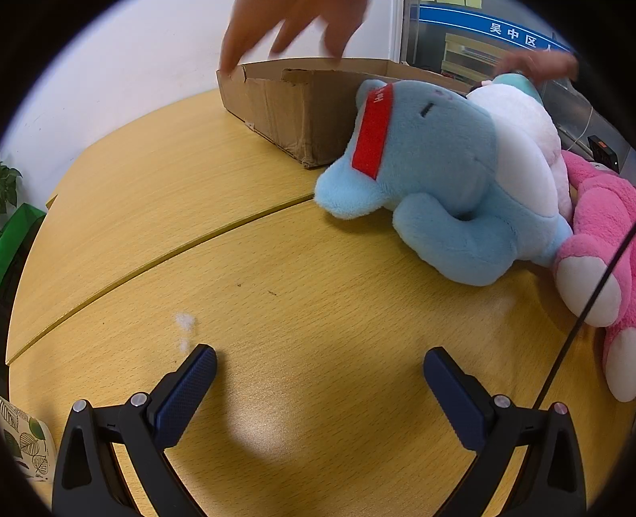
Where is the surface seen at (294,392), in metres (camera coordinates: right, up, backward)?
(-0.011, -0.063, -0.104)

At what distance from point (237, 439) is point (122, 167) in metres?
0.399

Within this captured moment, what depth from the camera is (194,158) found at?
25.4 centimetres

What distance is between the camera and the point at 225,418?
0.308ft

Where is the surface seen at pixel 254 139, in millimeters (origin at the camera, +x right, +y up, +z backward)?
(-77, 147, -272)

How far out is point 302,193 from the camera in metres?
0.196

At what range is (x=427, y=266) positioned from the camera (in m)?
0.150

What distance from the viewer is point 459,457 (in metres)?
0.076

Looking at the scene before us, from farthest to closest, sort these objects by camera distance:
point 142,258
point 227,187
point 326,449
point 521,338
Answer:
point 227,187 → point 142,258 → point 521,338 → point 326,449

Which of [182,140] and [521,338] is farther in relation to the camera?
[182,140]

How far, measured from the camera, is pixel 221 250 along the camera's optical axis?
0.159m

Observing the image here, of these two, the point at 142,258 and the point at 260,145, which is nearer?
the point at 142,258

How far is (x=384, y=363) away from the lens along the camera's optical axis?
0.370 feet

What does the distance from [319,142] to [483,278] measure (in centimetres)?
15.9

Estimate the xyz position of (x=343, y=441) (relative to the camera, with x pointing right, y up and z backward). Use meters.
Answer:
(0.011, -0.082, -0.089)

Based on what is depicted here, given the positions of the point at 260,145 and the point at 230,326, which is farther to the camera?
the point at 260,145

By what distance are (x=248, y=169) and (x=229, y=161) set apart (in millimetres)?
34

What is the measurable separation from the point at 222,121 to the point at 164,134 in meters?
0.119

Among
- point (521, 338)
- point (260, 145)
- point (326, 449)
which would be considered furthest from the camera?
point (260, 145)

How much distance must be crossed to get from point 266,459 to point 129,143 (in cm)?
55.7

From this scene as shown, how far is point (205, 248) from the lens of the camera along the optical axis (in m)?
0.160

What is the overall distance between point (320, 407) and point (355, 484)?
4.3 centimetres

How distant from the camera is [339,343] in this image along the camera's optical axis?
0.394 ft
